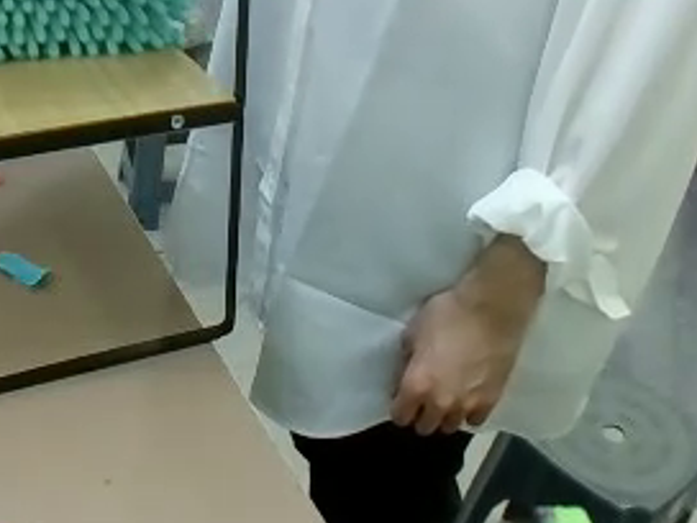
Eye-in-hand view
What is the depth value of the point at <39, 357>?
Its depth is about 54.3 cm.
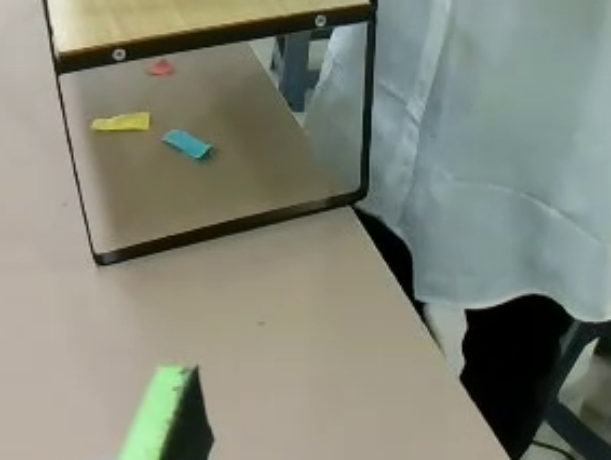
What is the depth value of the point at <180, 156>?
Its depth is about 63.5 cm.
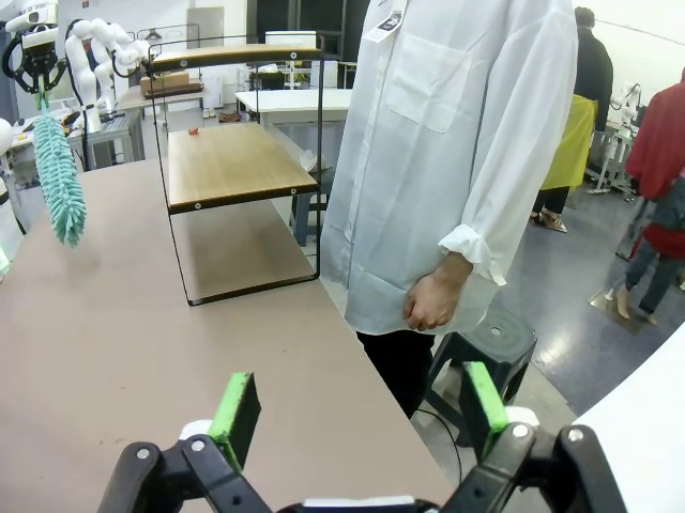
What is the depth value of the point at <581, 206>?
Its depth is about 314.9 cm.
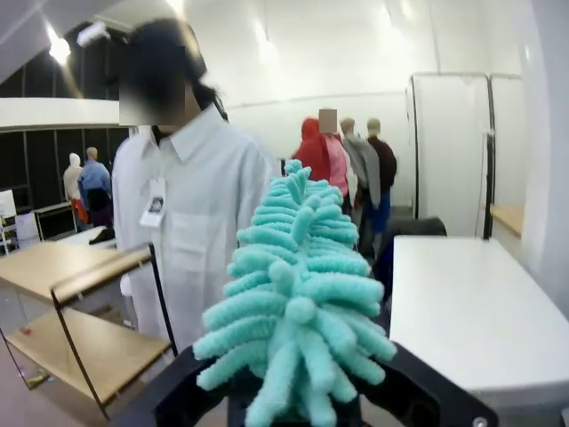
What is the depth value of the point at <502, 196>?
Its depth is about 304.7 cm.
